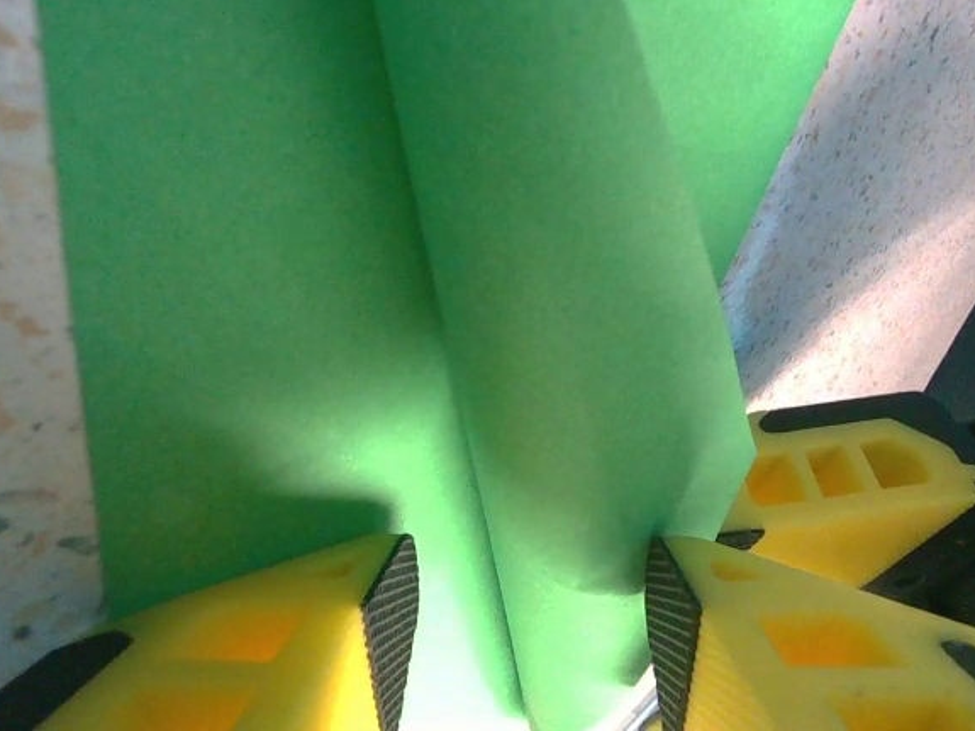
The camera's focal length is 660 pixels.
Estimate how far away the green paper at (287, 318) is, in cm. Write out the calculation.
True size ≈ 3.4 cm
Edges: (79, 345), (432, 300)
Size in the image = √((432 − 79)² + (345 − 300)²) = 356 px
Distance from the camera = focal length × true size / size in the image = 660 × 3.4 / 356 = 6.3 cm
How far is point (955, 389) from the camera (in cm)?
59.6
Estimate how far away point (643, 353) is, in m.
0.073
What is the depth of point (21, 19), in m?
0.039
